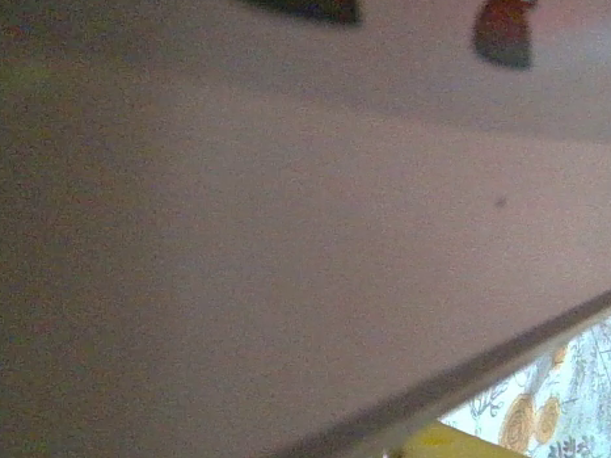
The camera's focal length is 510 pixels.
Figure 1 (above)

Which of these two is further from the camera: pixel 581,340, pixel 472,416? Pixel 581,340 lies farther out.
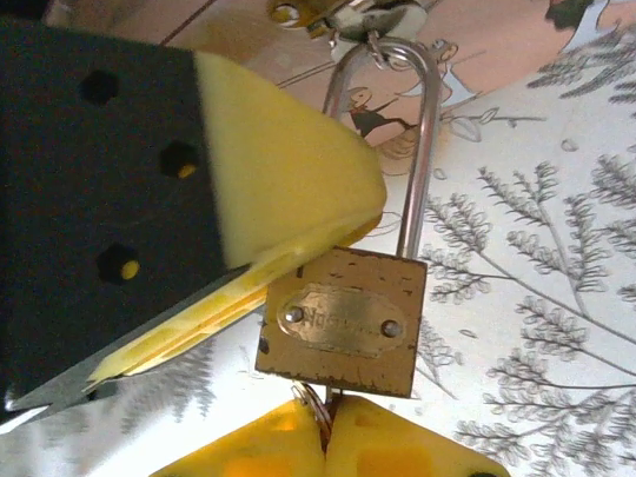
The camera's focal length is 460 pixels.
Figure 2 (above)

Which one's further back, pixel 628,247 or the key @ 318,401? The farther one is pixel 628,247.
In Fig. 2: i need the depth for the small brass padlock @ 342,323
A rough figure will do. It's 8cm away.
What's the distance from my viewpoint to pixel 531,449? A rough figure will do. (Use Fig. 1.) That's 26cm.
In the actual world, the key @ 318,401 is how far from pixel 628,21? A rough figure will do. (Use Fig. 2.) approx 12cm
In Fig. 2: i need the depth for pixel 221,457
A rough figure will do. Pixel 221,457 sits about 7cm away.
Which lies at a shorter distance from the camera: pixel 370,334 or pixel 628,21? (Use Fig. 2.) It looks like pixel 370,334 is nearer.
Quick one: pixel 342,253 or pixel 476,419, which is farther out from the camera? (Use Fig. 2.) Farther: pixel 476,419
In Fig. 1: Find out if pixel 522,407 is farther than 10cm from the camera yes
